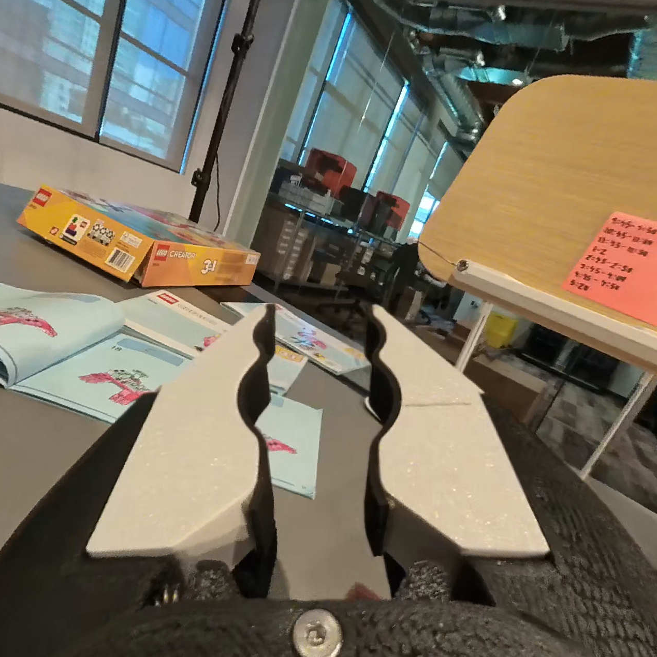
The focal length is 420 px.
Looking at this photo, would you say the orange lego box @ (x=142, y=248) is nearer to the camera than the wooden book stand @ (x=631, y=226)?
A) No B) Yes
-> A
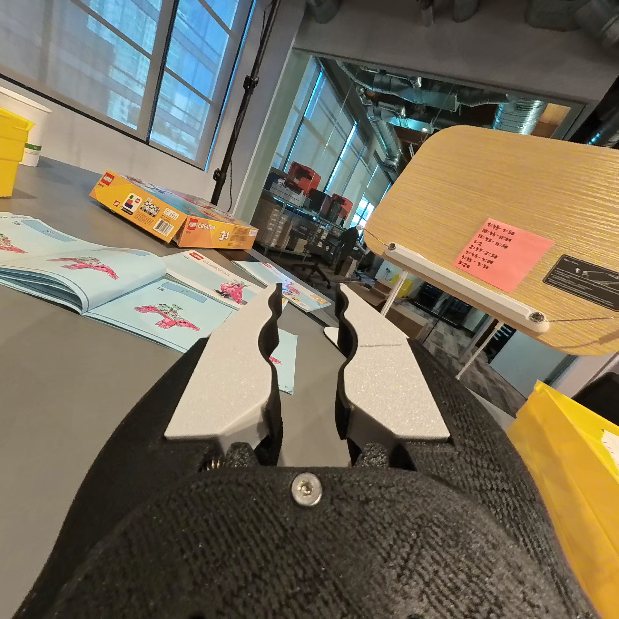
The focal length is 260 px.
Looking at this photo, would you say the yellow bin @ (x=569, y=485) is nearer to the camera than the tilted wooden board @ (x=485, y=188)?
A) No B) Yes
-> B
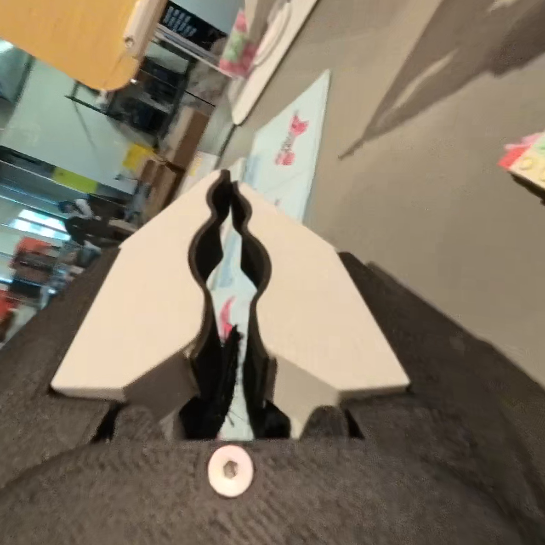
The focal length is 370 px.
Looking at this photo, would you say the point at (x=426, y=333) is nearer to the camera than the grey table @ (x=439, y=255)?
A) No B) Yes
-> B
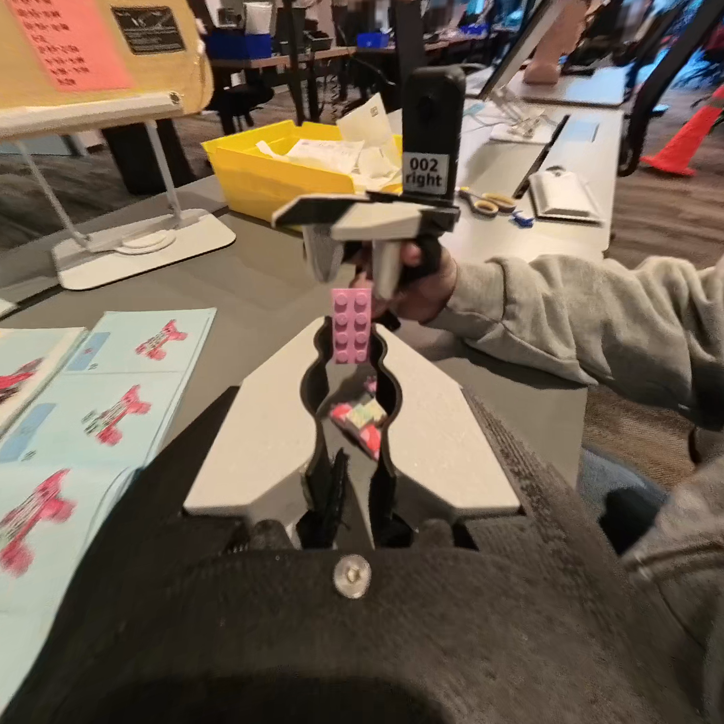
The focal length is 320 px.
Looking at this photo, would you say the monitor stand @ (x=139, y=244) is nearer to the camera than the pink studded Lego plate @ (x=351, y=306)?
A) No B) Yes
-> A
